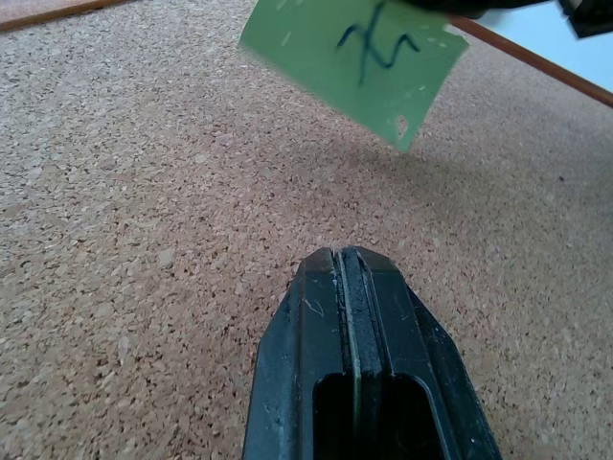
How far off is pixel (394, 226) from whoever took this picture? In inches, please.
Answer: 5.0 inches
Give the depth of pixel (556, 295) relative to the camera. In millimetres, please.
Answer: 125 millimetres
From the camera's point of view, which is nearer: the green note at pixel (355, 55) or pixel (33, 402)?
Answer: pixel (33, 402)
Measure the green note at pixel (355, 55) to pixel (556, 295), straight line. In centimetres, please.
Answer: 10.6 centimetres
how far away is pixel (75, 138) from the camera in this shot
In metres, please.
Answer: 0.115 metres
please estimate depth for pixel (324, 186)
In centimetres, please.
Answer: 12.9 centimetres
